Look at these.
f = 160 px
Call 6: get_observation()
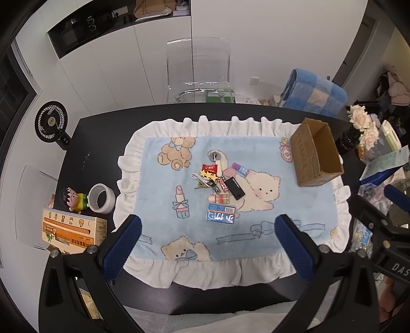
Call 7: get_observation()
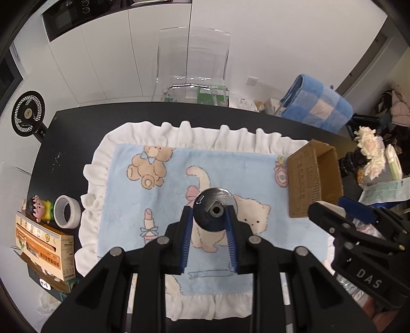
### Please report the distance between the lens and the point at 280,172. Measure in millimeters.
463

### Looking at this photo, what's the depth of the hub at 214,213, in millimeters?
128

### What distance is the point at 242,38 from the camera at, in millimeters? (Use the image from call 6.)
885

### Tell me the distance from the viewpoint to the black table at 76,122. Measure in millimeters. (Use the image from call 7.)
440

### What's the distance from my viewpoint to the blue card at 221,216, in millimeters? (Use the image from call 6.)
413

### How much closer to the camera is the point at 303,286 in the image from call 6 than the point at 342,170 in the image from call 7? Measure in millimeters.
146

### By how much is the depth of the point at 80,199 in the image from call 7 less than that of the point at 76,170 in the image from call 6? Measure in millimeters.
141

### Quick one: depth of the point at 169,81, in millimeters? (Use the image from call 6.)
1023

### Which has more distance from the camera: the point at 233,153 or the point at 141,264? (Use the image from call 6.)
point at 233,153

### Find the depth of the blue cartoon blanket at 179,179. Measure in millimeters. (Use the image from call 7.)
413

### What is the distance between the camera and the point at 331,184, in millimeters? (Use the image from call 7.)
364

